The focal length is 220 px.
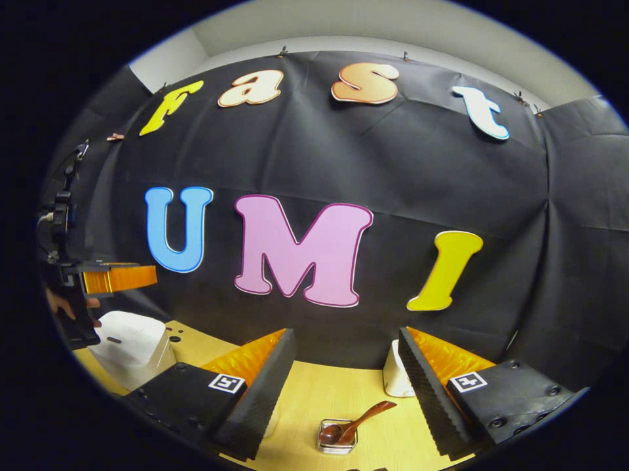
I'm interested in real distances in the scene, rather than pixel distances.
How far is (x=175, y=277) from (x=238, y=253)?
30.0 cm

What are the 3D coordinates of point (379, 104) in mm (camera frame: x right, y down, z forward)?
(173, -437, 478)

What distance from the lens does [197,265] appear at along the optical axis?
57.3 cm

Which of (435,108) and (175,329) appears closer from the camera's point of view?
(435,108)

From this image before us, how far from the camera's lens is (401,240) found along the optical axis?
50.7 centimetres

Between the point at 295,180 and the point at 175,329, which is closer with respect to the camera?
the point at 295,180

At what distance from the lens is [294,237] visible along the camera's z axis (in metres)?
0.526

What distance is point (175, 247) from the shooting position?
0.568 metres

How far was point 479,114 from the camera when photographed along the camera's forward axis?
41.4 centimetres

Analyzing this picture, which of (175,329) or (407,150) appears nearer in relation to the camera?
(407,150)

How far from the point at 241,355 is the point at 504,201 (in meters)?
0.740

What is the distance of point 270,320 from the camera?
0.596 m

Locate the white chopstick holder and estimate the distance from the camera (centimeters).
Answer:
(394, 378), 40.5 centimeters

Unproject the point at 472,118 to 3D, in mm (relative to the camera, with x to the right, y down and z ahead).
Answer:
(482, -441, 425)

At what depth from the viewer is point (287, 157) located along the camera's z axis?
1.684ft

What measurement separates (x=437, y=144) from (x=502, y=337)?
766 mm

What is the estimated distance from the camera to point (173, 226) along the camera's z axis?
1.825 ft

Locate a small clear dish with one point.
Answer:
(335, 449)

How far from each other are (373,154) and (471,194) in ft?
1.026

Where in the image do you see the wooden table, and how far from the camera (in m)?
[327,392], 0.453 m

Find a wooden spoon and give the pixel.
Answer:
(357, 418)

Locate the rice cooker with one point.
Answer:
[131, 347]
